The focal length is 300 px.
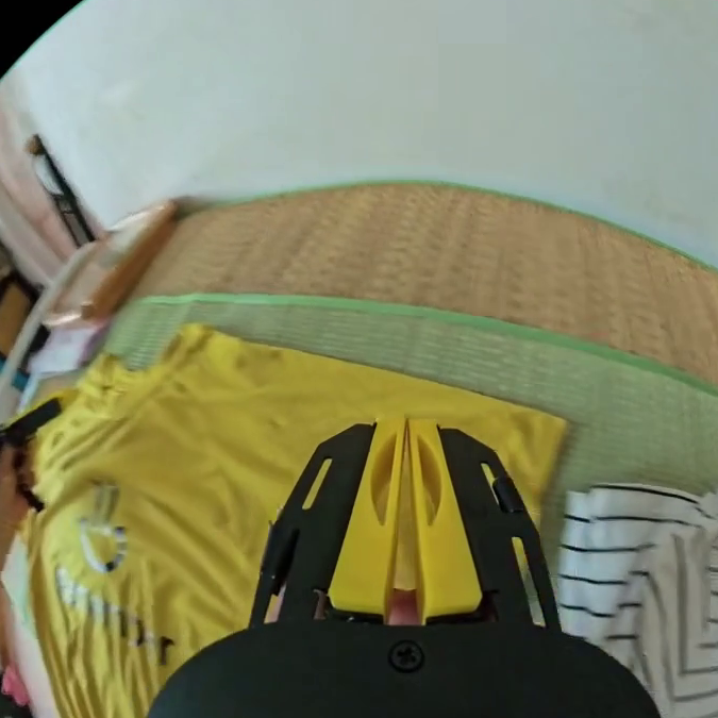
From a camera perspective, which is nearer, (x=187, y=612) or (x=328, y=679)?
(x=328, y=679)

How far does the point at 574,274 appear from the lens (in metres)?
0.286

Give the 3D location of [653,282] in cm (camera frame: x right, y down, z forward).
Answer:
(36.8, -12.8, 26.1)

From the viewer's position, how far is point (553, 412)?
21.0cm

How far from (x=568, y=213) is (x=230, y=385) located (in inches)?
19.67

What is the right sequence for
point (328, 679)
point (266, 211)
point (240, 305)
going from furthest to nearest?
point (266, 211) → point (240, 305) → point (328, 679)

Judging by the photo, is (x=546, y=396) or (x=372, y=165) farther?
(x=372, y=165)

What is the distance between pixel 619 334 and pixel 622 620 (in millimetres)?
268

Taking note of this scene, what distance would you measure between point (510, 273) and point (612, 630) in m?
0.346

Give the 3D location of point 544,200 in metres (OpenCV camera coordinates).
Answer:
(0.264, -0.259, 0.373)

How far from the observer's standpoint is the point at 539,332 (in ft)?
0.837

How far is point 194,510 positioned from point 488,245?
428 mm

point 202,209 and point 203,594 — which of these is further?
point 202,209

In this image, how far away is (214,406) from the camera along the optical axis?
0.282 meters

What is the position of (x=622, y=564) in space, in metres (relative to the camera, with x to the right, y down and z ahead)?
(0.171, 0.126, 0.109)

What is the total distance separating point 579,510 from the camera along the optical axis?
0.494 feet

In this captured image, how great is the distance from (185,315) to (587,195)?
60.6 centimetres

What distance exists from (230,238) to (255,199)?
127 millimetres

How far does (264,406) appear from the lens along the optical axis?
268 millimetres

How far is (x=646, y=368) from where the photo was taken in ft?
0.672

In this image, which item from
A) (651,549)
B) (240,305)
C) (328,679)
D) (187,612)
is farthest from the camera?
(240,305)

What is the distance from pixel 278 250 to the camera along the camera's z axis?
421 mm

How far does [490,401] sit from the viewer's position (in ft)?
0.738
